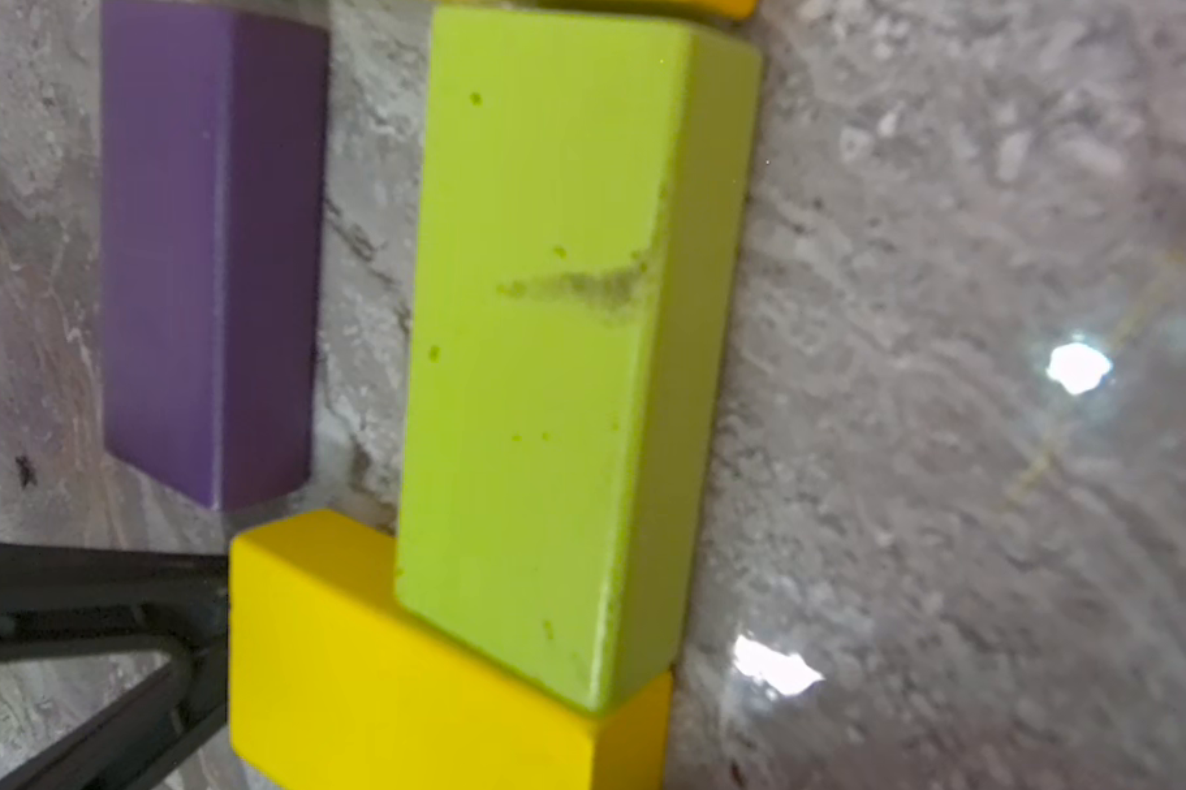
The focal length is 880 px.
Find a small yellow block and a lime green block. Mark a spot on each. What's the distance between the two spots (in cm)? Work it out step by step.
Small yellow block: at (490, 788), depth ~ 9.3 cm
Lime green block: at (585, 115), depth ~ 7.7 cm
Offset in the image plane ~ 6.3 cm
Depth offset = 9.3 - 7.7 = 1.6 cm
Distance = sqrt(offset in the image plane**2 + depth offset**2) = sqrt(6.3**2 + 1.6**2) = 6.5 cm
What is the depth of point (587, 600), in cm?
8.3
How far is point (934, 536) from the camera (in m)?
0.08
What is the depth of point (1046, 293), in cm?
7.3
